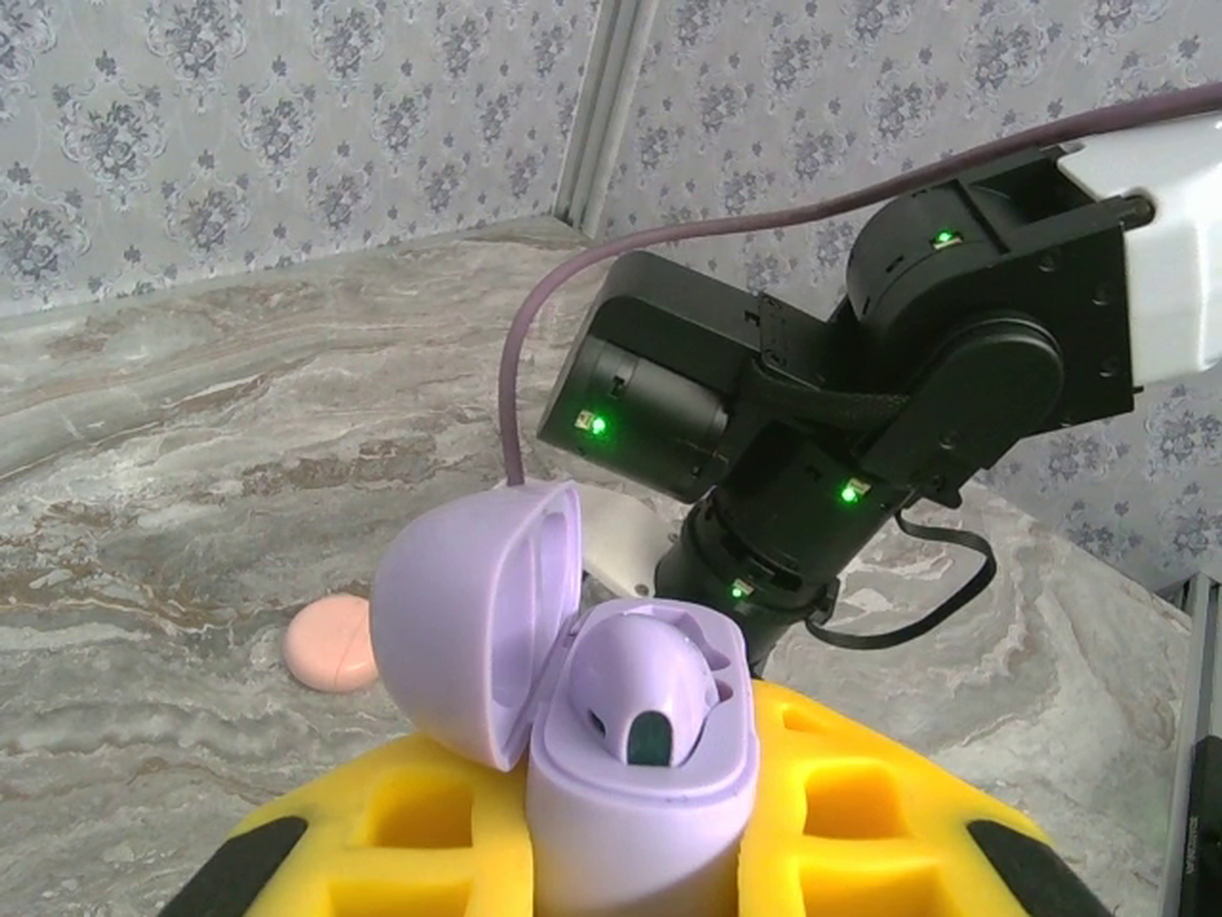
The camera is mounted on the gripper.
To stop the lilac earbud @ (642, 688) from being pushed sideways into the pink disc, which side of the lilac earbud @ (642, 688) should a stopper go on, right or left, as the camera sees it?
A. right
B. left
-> B.
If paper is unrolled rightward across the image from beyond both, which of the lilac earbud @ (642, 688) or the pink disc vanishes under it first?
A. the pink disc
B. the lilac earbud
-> A.
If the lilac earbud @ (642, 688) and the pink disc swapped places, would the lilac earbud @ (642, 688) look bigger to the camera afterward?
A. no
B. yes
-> A.
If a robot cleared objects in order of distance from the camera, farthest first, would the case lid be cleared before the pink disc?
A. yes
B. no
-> B.
